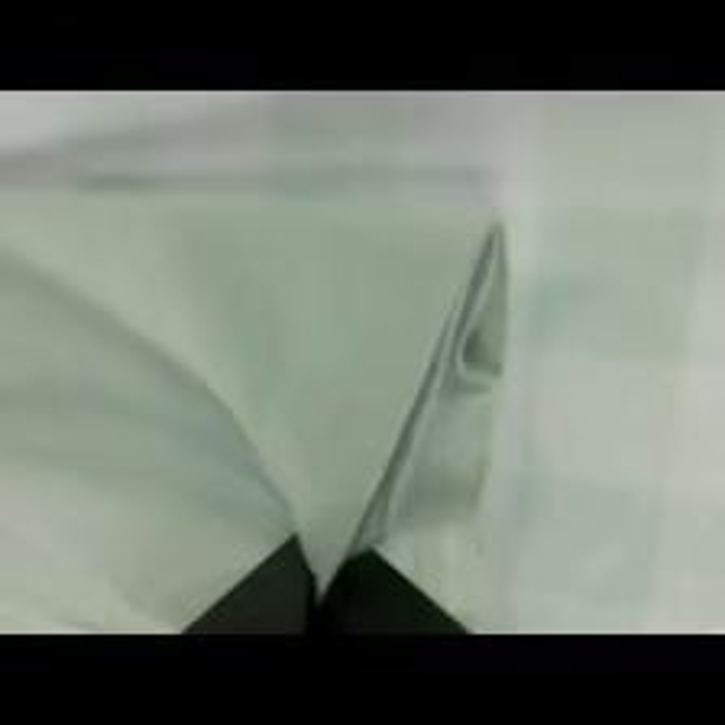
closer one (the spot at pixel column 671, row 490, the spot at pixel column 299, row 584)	the spot at pixel column 299, row 584
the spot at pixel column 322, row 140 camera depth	22.1 cm
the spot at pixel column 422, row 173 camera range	21.3 cm
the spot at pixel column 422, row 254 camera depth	22.0 cm
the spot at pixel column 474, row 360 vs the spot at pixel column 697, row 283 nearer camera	the spot at pixel column 697, row 283
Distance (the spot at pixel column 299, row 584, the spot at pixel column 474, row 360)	10.3 cm
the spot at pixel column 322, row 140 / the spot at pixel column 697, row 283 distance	11.2 cm
